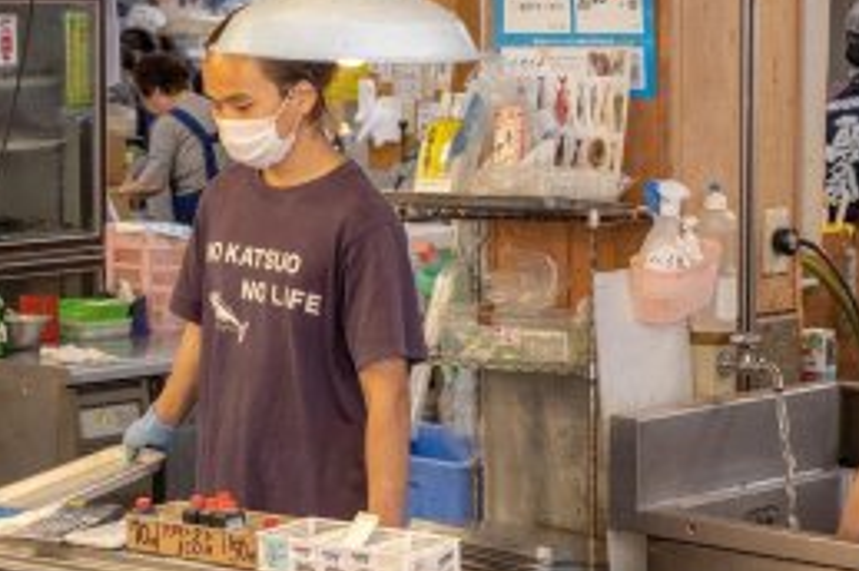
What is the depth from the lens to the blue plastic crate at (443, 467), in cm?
698.8
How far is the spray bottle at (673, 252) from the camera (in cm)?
644.9
